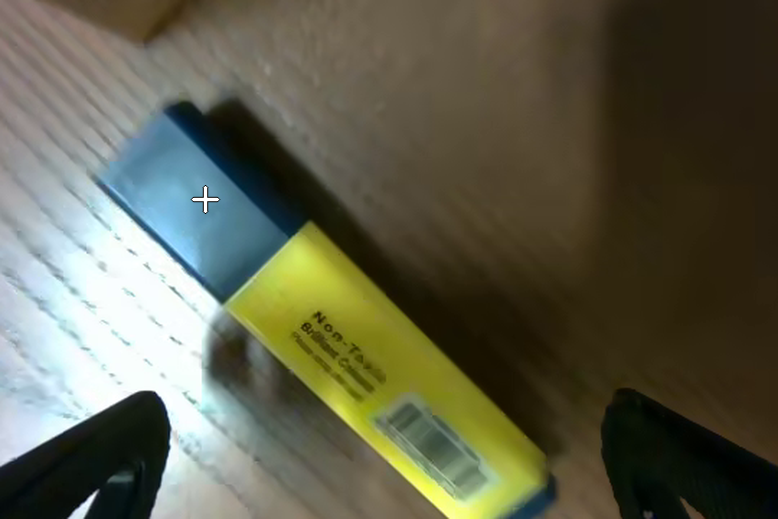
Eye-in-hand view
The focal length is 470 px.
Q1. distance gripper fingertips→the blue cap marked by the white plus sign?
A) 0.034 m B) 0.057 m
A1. B)

